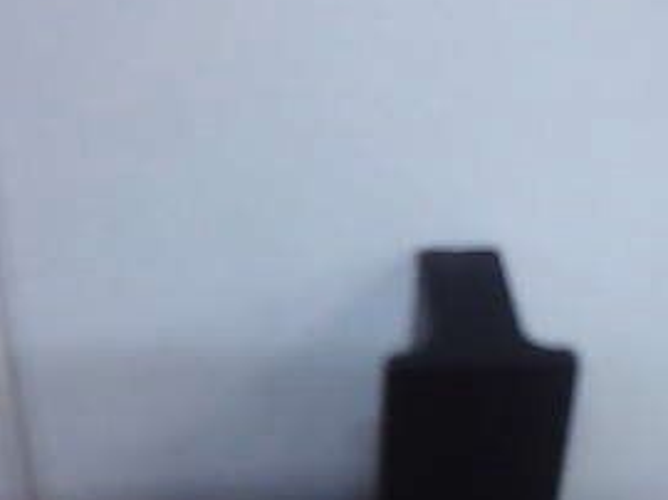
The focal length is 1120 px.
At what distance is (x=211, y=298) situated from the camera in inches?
3.44

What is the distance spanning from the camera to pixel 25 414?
9.3 cm

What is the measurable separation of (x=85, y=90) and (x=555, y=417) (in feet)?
0.124

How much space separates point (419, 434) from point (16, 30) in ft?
0.119

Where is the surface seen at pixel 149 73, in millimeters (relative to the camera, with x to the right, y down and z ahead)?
(-12, -12, 77)

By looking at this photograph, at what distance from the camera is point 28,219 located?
8.4 centimetres

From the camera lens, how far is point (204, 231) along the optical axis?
0.276 ft

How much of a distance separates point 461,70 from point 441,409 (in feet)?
0.076

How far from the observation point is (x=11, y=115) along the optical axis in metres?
0.080

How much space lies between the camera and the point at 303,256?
0.085m

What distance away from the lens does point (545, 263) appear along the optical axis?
0.279 feet

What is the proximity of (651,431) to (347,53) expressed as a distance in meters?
0.043

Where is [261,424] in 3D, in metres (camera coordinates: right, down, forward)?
(-0.006, 0.014, 0.093)

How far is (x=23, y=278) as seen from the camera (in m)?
0.087

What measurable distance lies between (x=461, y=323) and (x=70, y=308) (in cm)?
3.1

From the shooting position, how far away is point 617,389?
0.300 feet

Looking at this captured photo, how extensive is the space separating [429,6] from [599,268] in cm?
2.5

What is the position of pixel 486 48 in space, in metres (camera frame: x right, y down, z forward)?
(0.010, -0.014, 0.075)
